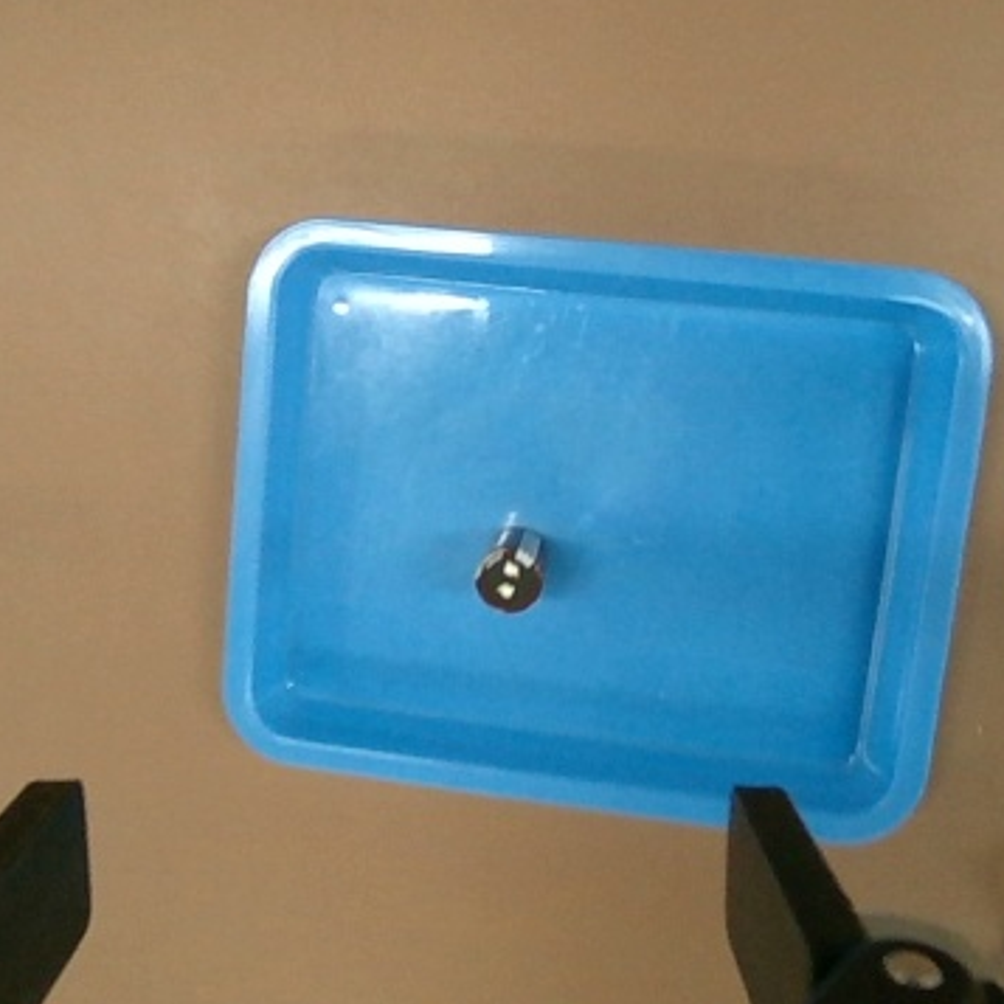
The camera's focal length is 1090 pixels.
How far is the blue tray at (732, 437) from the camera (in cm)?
50.2
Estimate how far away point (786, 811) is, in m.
0.14
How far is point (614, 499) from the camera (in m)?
0.53
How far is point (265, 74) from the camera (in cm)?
51.8
